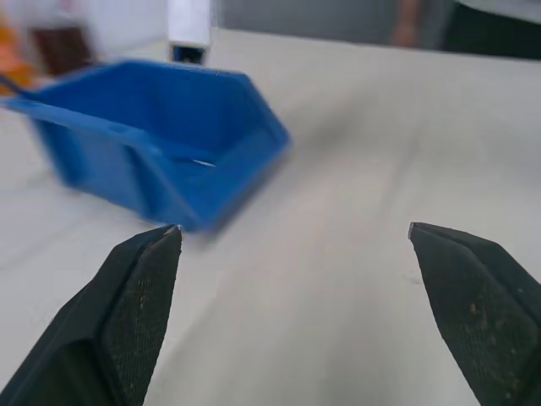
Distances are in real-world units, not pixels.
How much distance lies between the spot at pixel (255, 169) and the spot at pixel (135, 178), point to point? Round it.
0.08 m
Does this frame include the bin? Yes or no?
Yes
